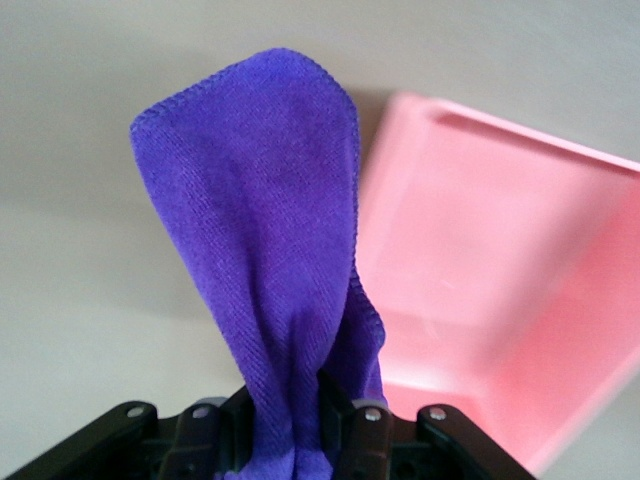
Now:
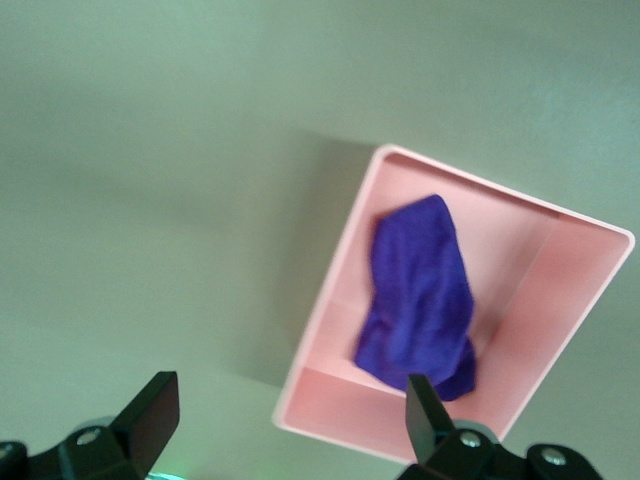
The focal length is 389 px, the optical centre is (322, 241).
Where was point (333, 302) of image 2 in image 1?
hidden
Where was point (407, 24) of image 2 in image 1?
out of view
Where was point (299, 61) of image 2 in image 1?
out of view
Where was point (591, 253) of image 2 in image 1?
out of view
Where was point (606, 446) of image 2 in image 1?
out of view
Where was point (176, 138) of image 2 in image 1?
[96, 94]
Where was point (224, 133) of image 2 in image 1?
[166, 82]
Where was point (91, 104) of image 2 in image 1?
out of view
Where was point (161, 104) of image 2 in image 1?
[62, 41]
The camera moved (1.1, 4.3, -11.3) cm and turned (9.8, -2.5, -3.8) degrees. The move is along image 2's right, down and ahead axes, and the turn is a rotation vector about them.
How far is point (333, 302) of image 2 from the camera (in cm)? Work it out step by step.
In image 1: hidden, so can't triangulate
Estimated depth: about 47.6 cm
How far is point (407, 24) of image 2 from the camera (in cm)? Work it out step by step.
In image 1: out of view, so can't triangulate
Estimated depth: about 36.9 cm
